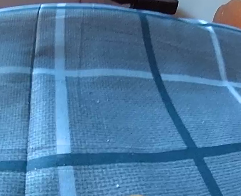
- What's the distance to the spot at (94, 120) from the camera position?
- about 18.7 cm
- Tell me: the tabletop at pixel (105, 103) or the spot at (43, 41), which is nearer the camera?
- the tabletop at pixel (105, 103)
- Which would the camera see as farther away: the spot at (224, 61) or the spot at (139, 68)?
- the spot at (224, 61)
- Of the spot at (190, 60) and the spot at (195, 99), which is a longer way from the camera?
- the spot at (190, 60)
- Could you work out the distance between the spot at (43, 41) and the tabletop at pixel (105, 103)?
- about 10.7 cm
